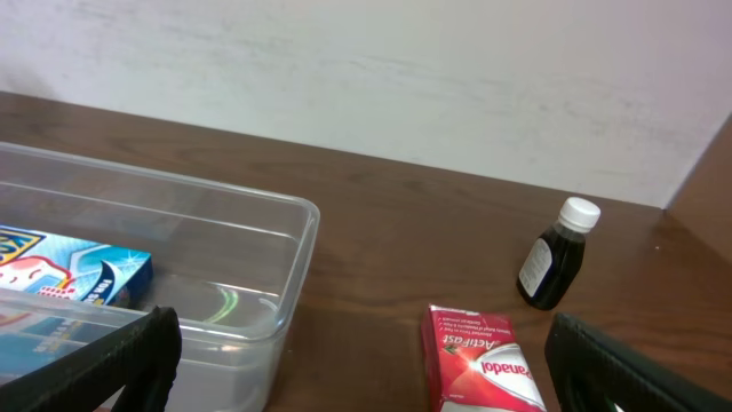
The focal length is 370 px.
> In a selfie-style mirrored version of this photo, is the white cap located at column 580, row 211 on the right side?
No.
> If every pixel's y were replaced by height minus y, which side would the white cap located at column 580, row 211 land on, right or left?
Right.
